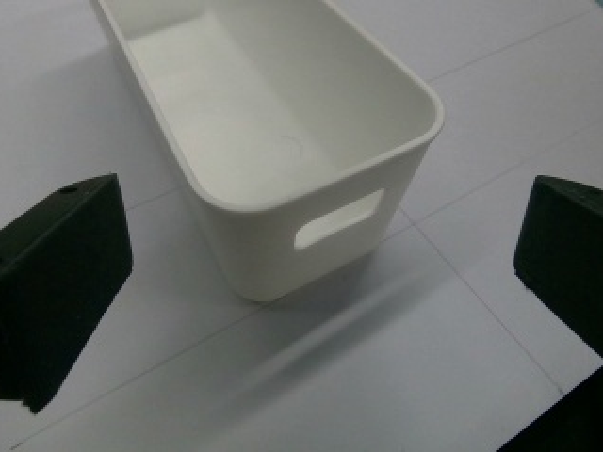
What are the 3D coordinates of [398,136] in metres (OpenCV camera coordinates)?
(0.043, -0.039, 0.181)

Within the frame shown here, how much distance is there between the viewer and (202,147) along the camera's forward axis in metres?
0.263

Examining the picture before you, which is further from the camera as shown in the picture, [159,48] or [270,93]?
[159,48]

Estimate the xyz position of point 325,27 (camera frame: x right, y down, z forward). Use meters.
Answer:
(0.011, -0.096, 0.197)

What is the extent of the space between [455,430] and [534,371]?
5.0 centimetres

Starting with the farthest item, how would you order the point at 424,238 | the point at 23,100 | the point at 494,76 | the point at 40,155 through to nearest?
the point at 494,76 → the point at 23,100 → the point at 40,155 → the point at 424,238

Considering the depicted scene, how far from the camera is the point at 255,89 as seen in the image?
0.963 feet

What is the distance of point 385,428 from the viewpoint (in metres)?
0.179

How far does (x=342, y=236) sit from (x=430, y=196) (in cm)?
9.5

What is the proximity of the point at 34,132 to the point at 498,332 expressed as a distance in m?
0.306

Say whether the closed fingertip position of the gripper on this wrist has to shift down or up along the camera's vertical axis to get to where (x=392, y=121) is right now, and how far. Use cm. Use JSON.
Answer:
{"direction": "up", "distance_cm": 4.2}

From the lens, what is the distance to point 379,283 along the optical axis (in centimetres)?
21.6

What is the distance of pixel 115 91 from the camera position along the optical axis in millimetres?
292

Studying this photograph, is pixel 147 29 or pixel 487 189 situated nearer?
pixel 487 189

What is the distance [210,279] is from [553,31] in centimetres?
34.4

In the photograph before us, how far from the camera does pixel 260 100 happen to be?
0.287 meters

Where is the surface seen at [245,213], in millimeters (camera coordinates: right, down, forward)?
(-17, -4, 124)

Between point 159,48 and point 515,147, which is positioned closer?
point 515,147

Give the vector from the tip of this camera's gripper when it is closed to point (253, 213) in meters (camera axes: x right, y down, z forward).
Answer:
(-0.018, 0.001, 0.017)

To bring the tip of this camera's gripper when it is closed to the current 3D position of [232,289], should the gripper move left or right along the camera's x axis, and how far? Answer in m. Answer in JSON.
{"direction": "left", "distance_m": 0.039}

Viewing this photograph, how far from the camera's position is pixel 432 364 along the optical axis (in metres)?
0.194

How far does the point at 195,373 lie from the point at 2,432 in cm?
8.5

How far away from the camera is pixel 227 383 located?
7.38 inches

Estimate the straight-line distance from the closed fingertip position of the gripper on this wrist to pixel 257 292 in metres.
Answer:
0.092

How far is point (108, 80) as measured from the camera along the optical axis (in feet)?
0.978

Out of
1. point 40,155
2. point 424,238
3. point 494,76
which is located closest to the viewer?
point 424,238

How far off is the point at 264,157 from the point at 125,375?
146 mm
